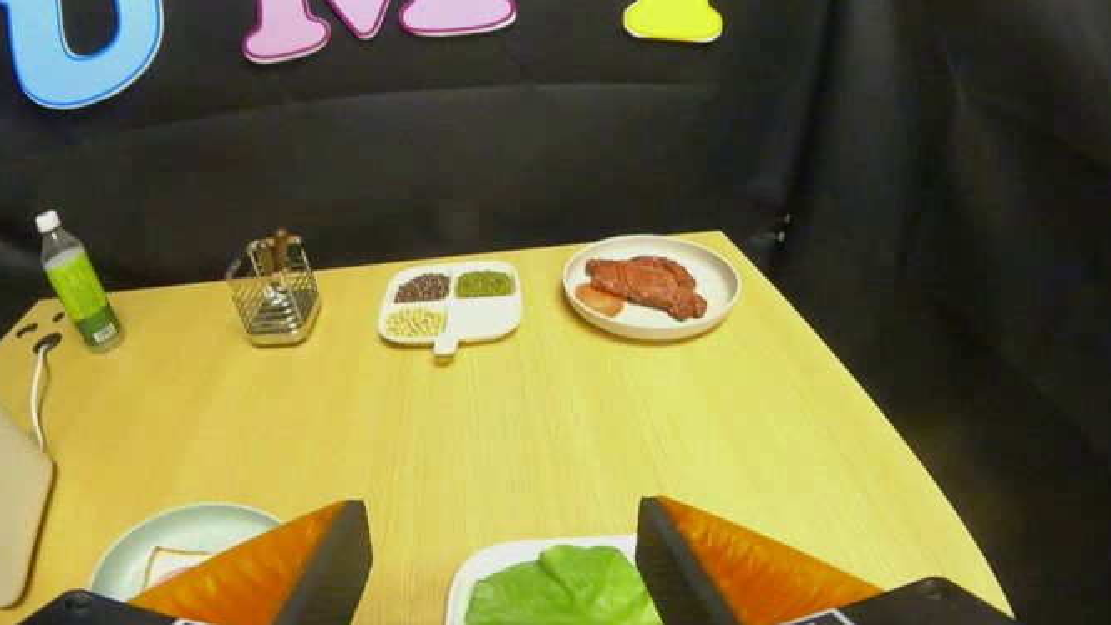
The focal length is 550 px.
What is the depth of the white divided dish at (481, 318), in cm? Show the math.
Real span ≈ 16.3 cm
Edge pixels: (377, 314), (520, 305)
Apparent span = √((520 - 377)² + (314 - 305)²) = 143 px
Depth = focal length · real span / apparent span = 550 · 16.3 / 143 = 62.7 cm
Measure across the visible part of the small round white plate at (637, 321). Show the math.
Real span ≈ 20.9 cm
Edge pixels: (561, 280), (740, 295)
Apparent span = √((740 - 561)² + (295 - 280)²) = 180 px
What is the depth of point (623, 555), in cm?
31.8
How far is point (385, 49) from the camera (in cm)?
64.2
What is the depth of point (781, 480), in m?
0.367
